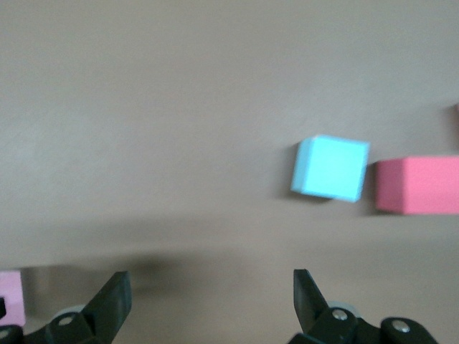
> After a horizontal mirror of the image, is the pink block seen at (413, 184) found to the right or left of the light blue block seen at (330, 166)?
Left
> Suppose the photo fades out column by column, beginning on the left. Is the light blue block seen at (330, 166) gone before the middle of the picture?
No
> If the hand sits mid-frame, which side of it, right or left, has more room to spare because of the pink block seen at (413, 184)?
Left
